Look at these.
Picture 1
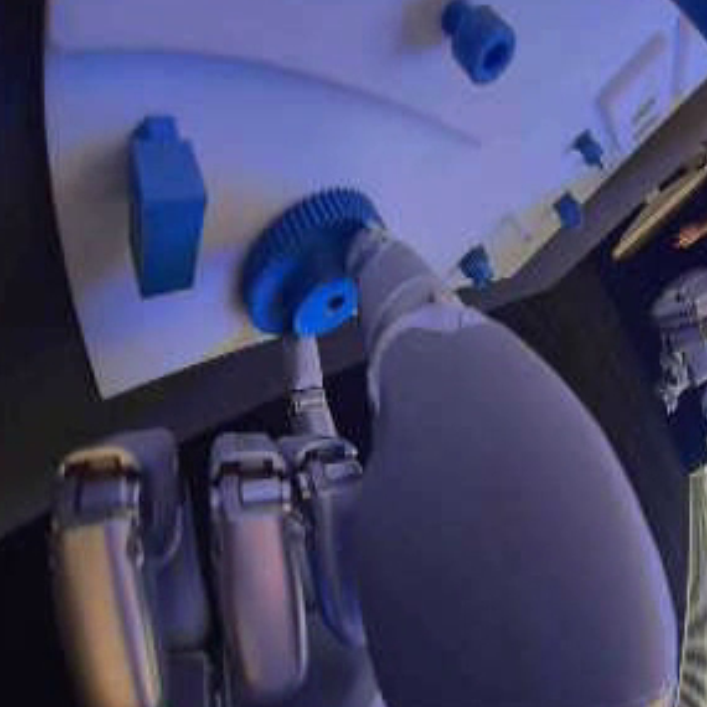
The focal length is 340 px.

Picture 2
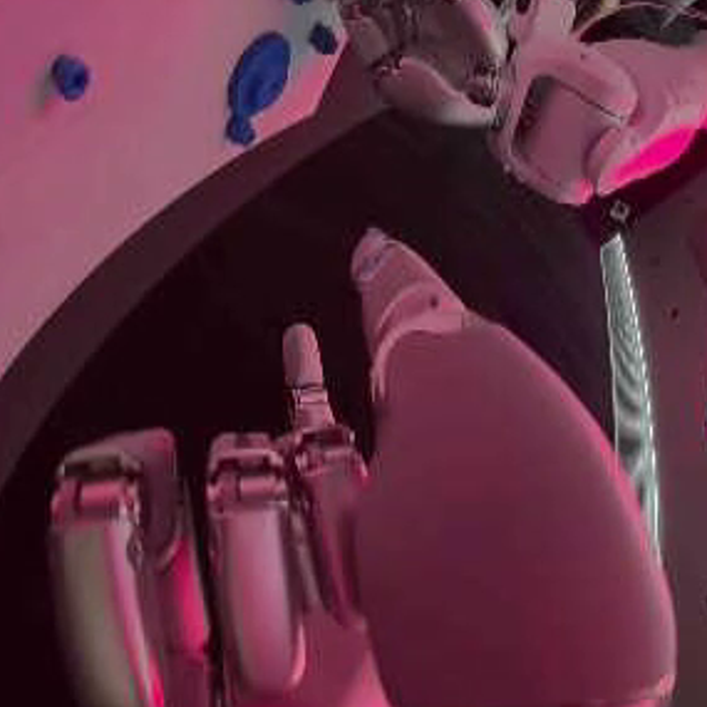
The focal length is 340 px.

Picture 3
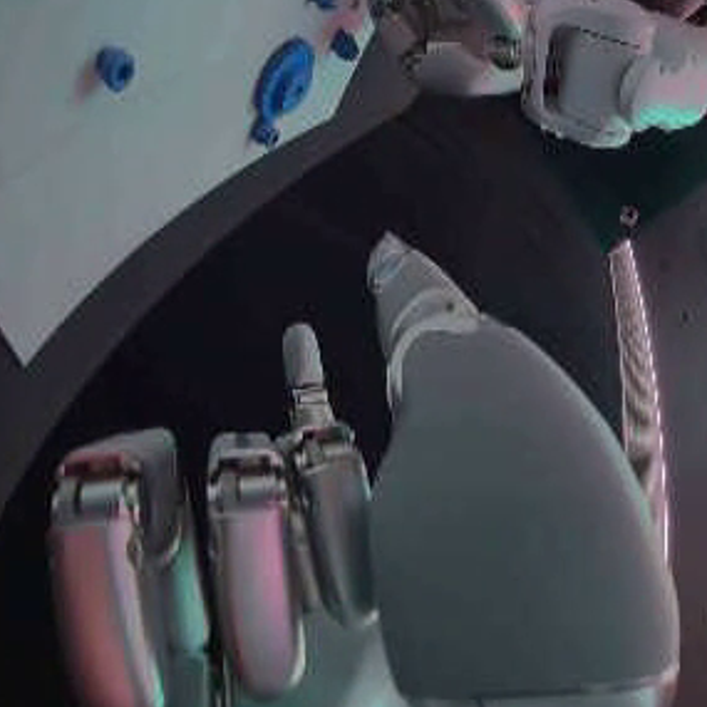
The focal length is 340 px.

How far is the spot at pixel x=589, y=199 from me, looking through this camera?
about 209.6 cm
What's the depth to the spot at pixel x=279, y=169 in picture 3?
about 40.5 cm
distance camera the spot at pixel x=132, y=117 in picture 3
about 15.1 cm
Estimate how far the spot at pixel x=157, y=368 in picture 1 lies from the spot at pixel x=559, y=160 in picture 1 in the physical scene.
about 24.7 cm
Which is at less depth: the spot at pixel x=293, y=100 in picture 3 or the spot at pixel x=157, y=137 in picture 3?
the spot at pixel x=157, y=137 in picture 3
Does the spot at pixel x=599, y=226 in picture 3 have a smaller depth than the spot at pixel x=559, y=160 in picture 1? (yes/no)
no
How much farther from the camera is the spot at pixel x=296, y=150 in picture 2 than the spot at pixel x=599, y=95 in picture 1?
31.8 cm
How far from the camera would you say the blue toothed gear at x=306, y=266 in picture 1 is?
about 11.5 cm
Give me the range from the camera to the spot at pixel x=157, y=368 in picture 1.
about 13.3 cm
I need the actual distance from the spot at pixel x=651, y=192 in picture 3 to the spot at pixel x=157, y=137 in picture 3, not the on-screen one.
about 317.6 cm
